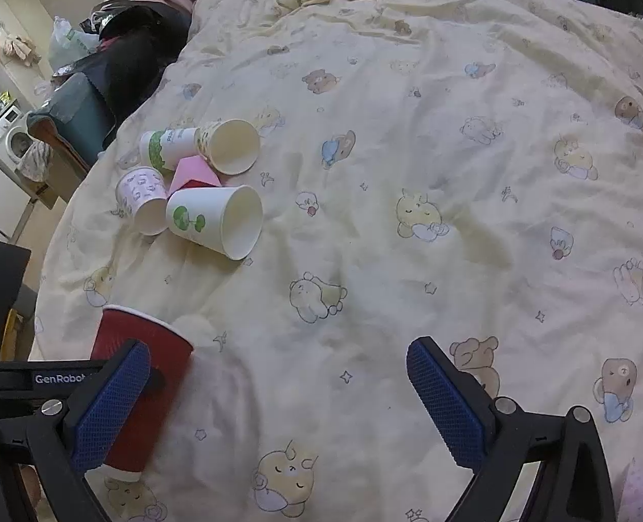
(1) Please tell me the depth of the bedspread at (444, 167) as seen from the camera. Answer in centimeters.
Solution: 29.5 centimeters
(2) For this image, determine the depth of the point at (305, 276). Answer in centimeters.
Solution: 27.7 centimeters
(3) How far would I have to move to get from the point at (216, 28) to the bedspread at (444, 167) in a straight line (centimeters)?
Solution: 85.7 centimeters
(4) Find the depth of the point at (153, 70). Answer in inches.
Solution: 30.1 inches
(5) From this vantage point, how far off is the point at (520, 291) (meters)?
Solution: 0.216 meters
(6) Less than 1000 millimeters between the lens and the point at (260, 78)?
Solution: yep
